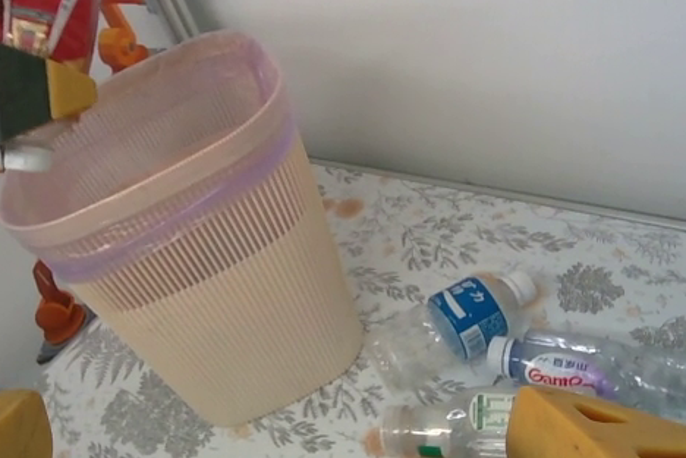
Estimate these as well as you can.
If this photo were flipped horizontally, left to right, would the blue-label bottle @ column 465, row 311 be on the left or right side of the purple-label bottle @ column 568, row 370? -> right
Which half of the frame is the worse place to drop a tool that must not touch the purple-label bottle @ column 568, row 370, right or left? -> right
